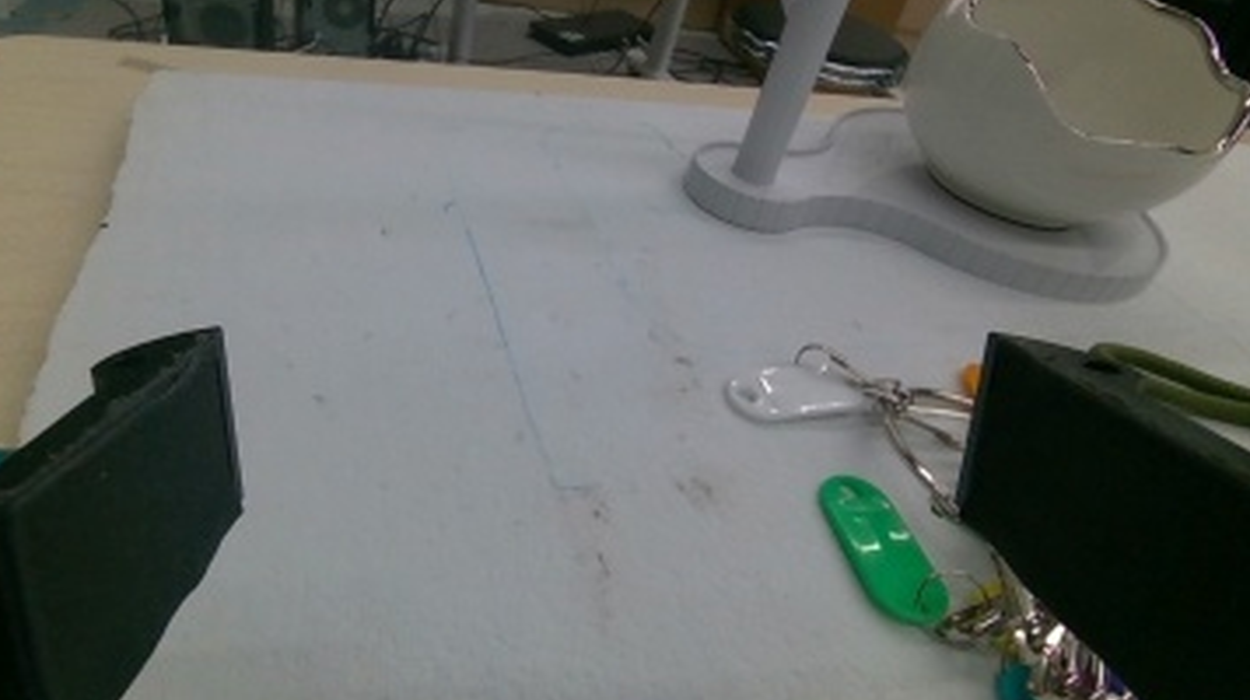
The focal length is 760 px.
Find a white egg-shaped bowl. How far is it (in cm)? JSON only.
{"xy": [1013, 99], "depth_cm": 32.0}
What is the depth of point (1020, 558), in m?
0.086
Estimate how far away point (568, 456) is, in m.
0.223
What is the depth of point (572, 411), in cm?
23.7
